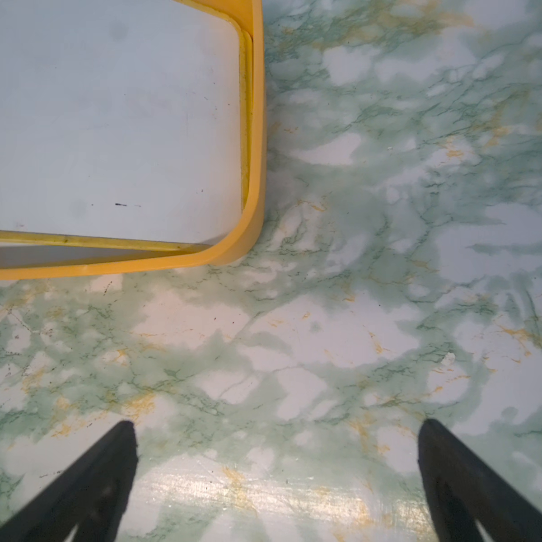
**how far ahead of the gripper tips is the whiteboard seen at (x=12, y=115) along its axis
I need it in centimetres.**
14.3 cm

**How far apart sideways are the gripper tips and the whiteboard seen at (x=12, y=115), and in what direction in centimetres?**
left: 15.9 cm

**Before grasping, in my camera's picture, do I need to go up or down to point straight at the whiteboard seen at (x=12, y=115)?**
up

